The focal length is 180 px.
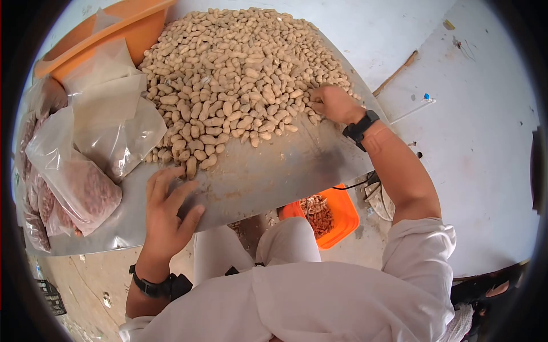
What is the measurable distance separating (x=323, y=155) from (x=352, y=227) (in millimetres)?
697

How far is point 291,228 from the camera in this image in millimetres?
594

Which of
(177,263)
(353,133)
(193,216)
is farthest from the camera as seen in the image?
(177,263)

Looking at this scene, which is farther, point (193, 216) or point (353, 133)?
point (353, 133)

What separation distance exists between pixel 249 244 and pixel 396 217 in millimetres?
883

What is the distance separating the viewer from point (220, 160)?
308 millimetres

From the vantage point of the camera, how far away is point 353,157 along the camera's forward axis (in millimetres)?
395

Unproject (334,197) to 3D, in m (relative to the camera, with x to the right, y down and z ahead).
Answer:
(0.338, 0.162, 1.001)

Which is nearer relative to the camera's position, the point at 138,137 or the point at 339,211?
the point at 138,137

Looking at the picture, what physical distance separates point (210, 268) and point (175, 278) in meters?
0.24

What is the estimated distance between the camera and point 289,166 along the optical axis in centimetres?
33.4

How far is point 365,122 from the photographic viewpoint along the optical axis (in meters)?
0.28

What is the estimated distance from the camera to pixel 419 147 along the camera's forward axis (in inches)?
54.61

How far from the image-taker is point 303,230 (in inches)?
23.05

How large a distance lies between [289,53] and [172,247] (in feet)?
1.88

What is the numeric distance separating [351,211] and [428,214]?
2.367ft

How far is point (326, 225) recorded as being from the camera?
1019 millimetres

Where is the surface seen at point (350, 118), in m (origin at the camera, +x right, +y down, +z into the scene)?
(0.135, -0.098, 0.295)

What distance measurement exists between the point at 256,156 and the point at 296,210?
1.751 feet

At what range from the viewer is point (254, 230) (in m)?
1.02

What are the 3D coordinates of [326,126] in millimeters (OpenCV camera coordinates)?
(119, -106, 403)

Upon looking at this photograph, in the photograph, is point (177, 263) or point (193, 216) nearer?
point (193, 216)

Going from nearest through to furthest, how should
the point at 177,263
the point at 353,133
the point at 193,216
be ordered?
the point at 193,216, the point at 353,133, the point at 177,263
